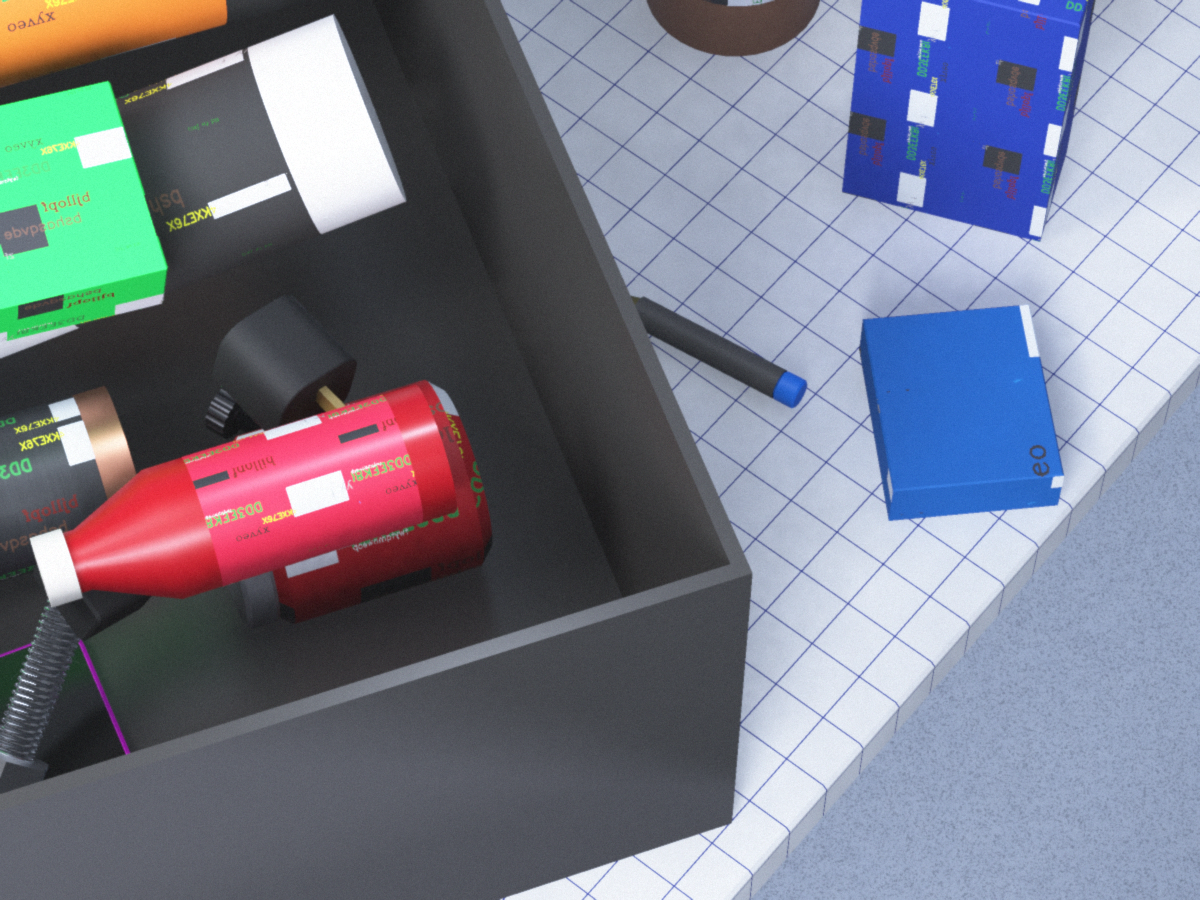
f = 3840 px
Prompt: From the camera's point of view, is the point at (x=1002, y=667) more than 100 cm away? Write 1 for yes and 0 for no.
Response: 1

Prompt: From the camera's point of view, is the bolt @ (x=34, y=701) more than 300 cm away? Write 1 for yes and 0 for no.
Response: 0

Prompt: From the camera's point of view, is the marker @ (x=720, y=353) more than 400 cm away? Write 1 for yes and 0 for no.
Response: 0

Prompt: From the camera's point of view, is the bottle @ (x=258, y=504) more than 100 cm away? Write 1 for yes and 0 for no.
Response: 1

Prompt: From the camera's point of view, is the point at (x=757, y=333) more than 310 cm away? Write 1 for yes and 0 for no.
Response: 0

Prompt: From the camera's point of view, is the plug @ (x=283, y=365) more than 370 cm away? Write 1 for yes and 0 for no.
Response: 0

